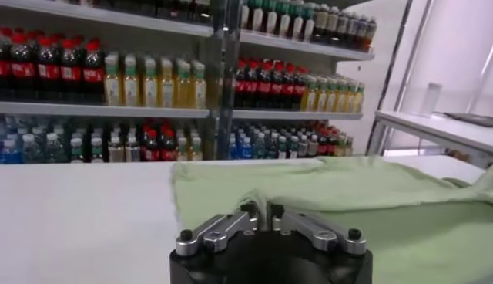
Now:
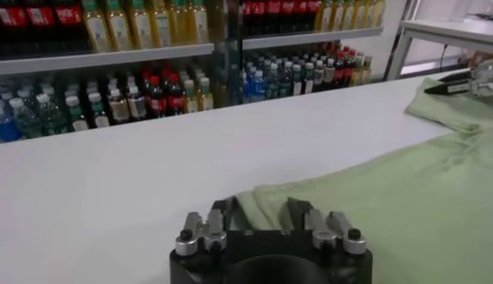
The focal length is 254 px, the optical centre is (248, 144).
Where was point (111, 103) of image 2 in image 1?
[109, 148]
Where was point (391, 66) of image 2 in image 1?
[370, 148]
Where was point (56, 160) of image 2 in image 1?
[42, 180]
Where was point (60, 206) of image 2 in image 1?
[32, 211]
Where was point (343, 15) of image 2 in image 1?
[326, 100]
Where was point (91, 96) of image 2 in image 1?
[93, 140]
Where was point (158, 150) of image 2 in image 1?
[120, 184]
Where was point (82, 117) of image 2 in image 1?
[80, 157]
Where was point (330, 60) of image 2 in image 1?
[314, 136]
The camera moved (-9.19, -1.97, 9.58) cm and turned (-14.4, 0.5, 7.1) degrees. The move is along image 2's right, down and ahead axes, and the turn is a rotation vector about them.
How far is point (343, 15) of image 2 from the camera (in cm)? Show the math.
In image 1: (326, 100)
Lens distortion: small
With the camera's turn undone = (326, 100) rotated by (14.4, -0.5, -7.1) degrees = (319, 20)
Disparity in x = 319 - 343 = -24 px
Pixels from centre = 319 - 248 = 71 px
Depth = (focal length * move right - pixels from centre * move ahead) / disparity = (254 * (-9.19) - 71 * 9.58) / (-24) = (-2334.26 - 680.18) / (-24) = -3014.44 / (-24) = 125.6 cm
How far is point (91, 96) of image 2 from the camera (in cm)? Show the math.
In image 1: (93, 140)
Lens distortion: small
With the camera's turn undone = (93, 140) rotated by (14.4, -0.5, -7.1) degrees = (82, 95)
Disparity in x = 82 - 91 = -9 px, too small to triangulate
Depth by eye ~ 93.6 cm
